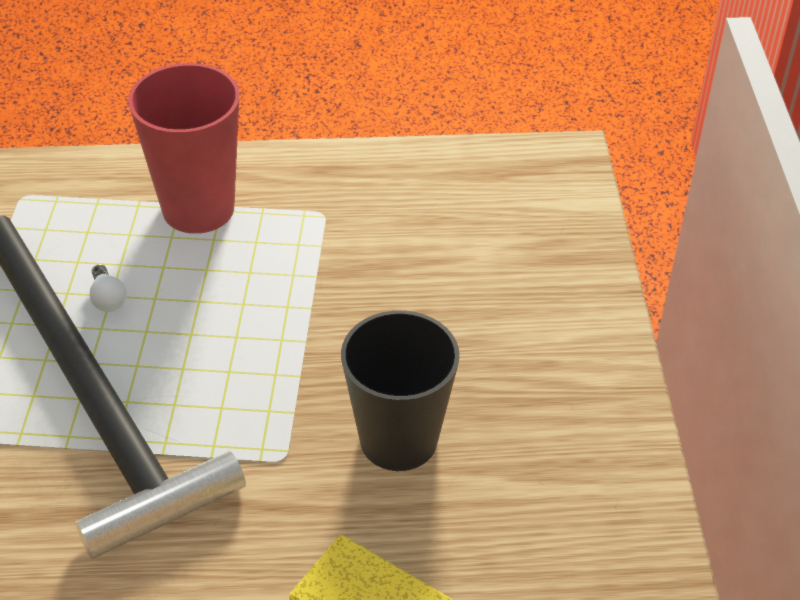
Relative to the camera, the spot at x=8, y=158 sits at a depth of 1171 millimeters.
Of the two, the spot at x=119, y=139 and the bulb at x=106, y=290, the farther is the spot at x=119, y=139.
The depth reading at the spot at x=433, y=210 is 1132 millimeters.
